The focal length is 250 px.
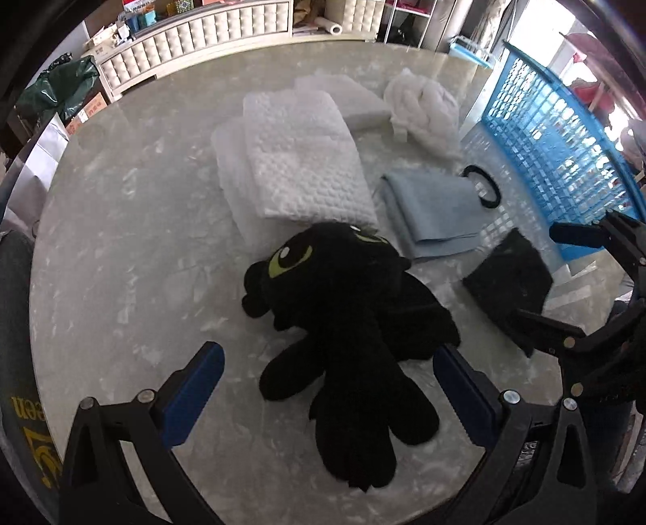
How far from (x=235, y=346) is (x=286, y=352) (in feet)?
0.120

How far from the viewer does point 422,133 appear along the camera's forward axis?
18.3 centimetres

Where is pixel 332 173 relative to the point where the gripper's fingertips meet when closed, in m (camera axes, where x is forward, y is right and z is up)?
(0.004, 0.004, 0.091)

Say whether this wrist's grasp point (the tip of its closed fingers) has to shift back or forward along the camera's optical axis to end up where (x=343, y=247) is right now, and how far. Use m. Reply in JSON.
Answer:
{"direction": "back", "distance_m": 0.024}

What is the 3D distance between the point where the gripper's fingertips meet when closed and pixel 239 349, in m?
0.051

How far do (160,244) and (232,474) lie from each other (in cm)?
16.1

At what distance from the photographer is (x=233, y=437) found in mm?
113

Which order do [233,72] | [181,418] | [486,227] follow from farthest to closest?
[233,72] → [486,227] → [181,418]

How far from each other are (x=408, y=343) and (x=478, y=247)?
10.9 cm

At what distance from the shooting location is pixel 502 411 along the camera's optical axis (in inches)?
2.09

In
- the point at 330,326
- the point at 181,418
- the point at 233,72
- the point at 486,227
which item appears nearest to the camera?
the point at 181,418

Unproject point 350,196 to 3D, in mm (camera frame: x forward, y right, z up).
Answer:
(132, 13, 41)

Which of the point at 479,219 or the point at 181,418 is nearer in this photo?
the point at 181,418

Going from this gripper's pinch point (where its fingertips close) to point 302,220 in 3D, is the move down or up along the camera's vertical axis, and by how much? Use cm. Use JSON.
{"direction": "up", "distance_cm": 6.0}

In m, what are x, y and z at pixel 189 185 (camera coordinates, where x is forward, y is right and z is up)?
(0.164, -0.107, 0.067)

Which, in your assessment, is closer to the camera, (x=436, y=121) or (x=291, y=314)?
(x=291, y=314)

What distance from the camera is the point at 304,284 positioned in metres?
0.108

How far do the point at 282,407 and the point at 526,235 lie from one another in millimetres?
256

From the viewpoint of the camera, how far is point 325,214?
0.123m

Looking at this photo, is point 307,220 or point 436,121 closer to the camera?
point 307,220

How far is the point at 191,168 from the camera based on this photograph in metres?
0.170

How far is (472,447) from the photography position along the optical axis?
0.392 ft

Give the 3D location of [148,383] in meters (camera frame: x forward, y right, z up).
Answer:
(0.115, -0.114, -0.072)

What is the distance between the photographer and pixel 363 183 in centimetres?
14.3

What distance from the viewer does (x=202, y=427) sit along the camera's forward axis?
112mm

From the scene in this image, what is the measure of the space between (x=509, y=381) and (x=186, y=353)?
22.9 centimetres

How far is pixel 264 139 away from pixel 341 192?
6.0 cm
